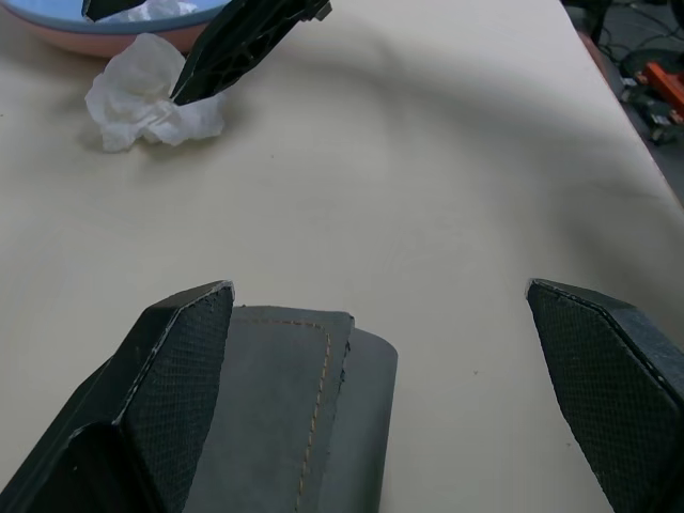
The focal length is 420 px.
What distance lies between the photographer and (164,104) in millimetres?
226

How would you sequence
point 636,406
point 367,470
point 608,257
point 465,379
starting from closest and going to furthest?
1. point 636,406
2. point 367,470
3. point 465,379
4. point 608,257

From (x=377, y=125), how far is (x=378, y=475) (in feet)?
0.610

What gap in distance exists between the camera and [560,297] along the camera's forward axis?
8.6 centimetres

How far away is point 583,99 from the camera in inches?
10.63

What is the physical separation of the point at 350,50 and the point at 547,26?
17.0cm

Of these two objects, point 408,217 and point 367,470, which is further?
point 408,217

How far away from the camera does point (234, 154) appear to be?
224 mm

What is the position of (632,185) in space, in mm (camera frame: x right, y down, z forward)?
(154, -40, 221)

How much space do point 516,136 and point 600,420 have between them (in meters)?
0.203

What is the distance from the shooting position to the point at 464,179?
0.710 ft

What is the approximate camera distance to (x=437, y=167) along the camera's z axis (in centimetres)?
22.1

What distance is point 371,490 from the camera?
11.4cm

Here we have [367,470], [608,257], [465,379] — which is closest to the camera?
[367,470]

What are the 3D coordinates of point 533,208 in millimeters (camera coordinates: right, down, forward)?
(94, -25, 205)

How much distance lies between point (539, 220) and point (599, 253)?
0.030 meters

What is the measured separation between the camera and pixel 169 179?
0.696ft

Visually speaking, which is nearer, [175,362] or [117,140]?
[175,362]

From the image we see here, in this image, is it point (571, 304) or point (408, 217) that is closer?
point (571, 304)

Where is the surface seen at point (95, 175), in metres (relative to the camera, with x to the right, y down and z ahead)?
(-0.126, -0.044, 0.213)

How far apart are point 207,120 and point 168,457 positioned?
0.201 meters

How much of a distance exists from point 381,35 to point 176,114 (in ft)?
0.566

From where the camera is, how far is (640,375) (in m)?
0.062
